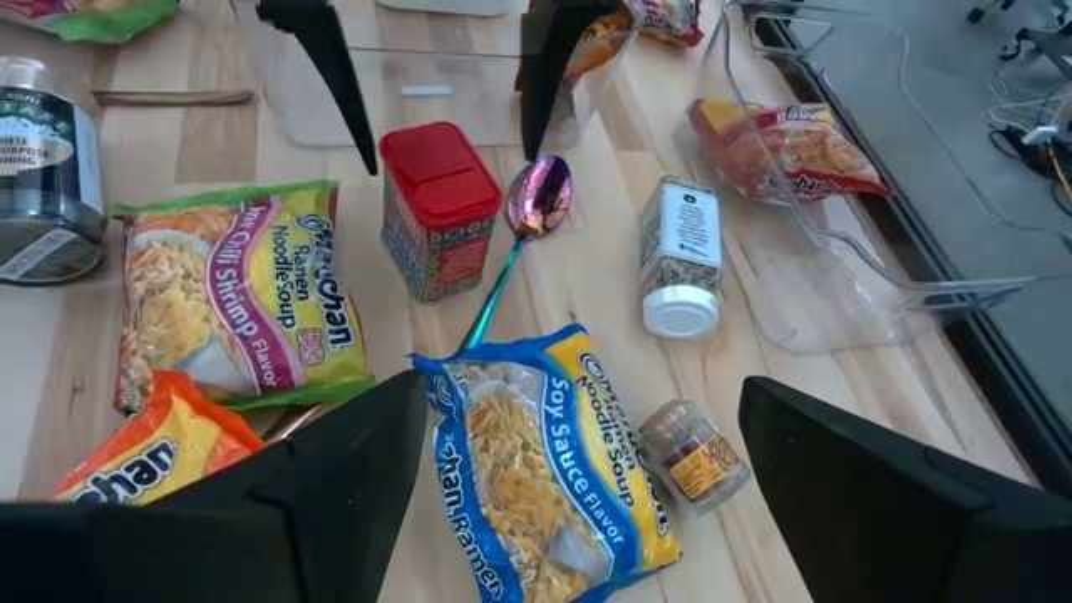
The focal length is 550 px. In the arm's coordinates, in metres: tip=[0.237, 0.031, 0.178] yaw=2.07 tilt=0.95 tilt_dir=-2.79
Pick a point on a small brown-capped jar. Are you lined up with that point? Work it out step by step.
Small brown-capped jar: pixel (700, 469)
Where the gripper would land if it went straight down: (490, 530)
Offset right in the picture: about 0.109 m
Offset up in the picture: about 0.036 m
Picture right, in the arm's axes = (cos(yaw), sin(yaw)) = (cos(2.07), sin(2.07)) = (-0.479, 0.878)
Picture up, in the arm's axes = (-sin(yaw), cos(yaw)) = (-0.878, -0.479)
Move = offset right * picture right + offset up * picture up = 0.109 * (-0.479, 0.878) + 0.036 * (-0.878, -0.479) = (-0.084, 0.078) m
Goal = tip + move = (0.237, 0.031) + (-0.084, 0.078) = (0.153, 0.109) m
Distance to move = sqrt((-0.084)^2 + 0.078^2) = 0.115 m
Lined up (within 0.02 m)? 0.115 >= 0.02, so no
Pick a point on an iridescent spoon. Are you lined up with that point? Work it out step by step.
Iridescent spoon: pixel (541, 190)
Where the gripper would land if it went straight down: (490, 530)
Offset right in the picture: about 0.026 m
Offset up in the picture: about 0.221 m
Picture right, in the arm's axes = (cos(yaw), sin(yaw)) = (cos(2.07), sin(2.07)) = (-0.479, 0.878)
Picture up, in the arm's axes = (-sin(yaw), cos(yaw)) = (-0.878, -0.479)
Move = offset right * picture right + offset up * picture up = 0.026 * (-0.479, 0.878) + 0.221 * (-0.878, -0.479) = (-0.206, -0.083) m
Goal = tip + move = (0.237, 0.031) + (-0.206, -0.083) = (0.031, -0.052) m
Distance to move = sqrt((-0.206)^2 + (-0.083)^2) = 0.222 m
Lined up (within 0.02 m)? 0.222 >= 0.02, so no
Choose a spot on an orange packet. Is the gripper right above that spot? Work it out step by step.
Orange packet: pixel (185, 438)
Where the gripper would land if it went straight down: (490, 530)
Offset right in the picture: about -0.129 m
Offset up in the picture: about 0.031 m
Picture right, in the arm's axes = (cos(yaw), sin(yaw)) = (cos(2.07), sin(2.07)) = (-0.479, 0.878)
Picture up, in the arm's axes = (-sin(yaw), cos(yaw)) = (-0.878, -0.479)
Move = offset right * picture right + offset up * picture up = -0.129 * (-0.479, 0.878) + 0.031 * (-0.878, -0.479) = (0.035, -0.128) m
Goal = tip + move = (0.237, 0.031) + (0.035, -0.128) = (0.272, -0.097) m
Distance to move = sqrt(0.035^2 + (-0.128)^2) = 0.133 m
Lined up (within 0.02 m)? 0.133 >= 0.02, so no
